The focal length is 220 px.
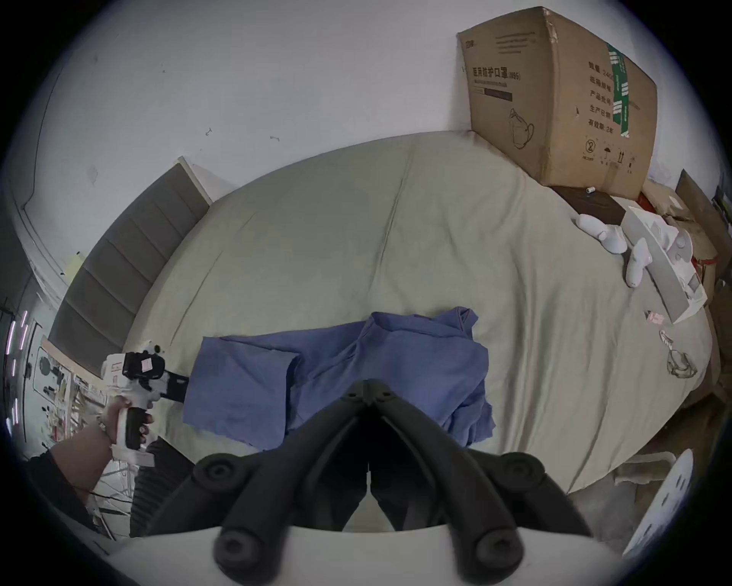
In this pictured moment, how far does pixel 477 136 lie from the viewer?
26.51 inches

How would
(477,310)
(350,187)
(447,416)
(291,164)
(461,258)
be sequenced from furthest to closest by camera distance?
(291,164) → (350,187) → (461,258) → (477,310) → (447,416)

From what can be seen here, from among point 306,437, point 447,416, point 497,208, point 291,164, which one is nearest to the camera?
point 306,437

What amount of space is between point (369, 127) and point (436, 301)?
931mm

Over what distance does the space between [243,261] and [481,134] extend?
3.308 feet

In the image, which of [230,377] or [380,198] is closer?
[230,377]

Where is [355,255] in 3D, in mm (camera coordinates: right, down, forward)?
(-18, -66, 375)

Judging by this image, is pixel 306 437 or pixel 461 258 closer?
pixel 306 437

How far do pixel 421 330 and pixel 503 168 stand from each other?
0.566 metres

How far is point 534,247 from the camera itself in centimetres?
29.2

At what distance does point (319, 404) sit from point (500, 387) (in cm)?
20.9

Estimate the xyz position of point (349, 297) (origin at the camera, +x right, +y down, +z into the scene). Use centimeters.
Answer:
(-2.5, 0.6, 32.2)

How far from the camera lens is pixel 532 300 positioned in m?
0.244

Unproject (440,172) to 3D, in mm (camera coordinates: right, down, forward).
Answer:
(201, -326, 502)

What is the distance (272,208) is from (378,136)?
2.028 ft

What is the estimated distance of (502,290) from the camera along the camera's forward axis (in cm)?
26.6

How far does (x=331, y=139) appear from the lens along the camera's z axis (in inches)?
33.42

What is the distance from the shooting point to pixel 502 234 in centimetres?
32.4

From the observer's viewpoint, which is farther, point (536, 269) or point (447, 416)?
point (536, 269)

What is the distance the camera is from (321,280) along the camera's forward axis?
14.14 inches

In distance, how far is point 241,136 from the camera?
786mm

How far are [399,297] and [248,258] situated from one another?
0.384 m

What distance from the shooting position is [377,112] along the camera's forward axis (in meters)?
0.741
